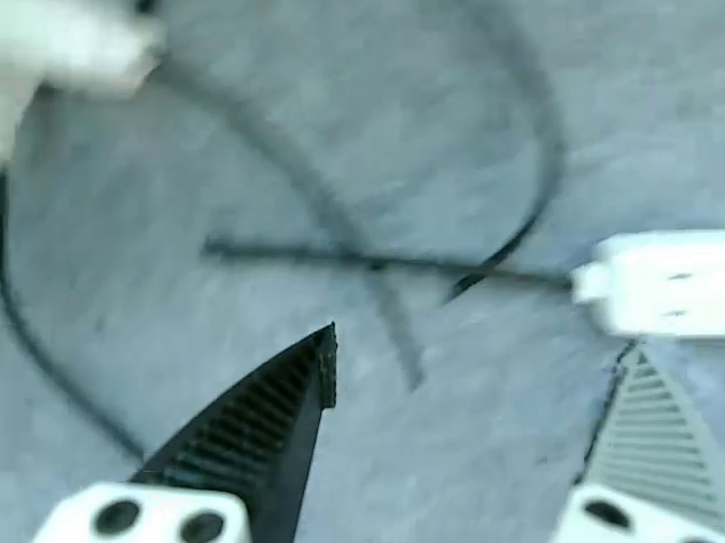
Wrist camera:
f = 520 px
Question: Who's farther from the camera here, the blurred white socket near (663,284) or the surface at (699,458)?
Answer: The blurred white socket near (663,284).

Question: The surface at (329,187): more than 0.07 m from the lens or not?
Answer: Yes.

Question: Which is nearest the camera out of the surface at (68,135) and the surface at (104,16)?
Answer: The surface at (104,16).

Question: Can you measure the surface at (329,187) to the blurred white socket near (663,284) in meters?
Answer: 0.106 m.

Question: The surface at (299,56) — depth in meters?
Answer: 0.160 m.

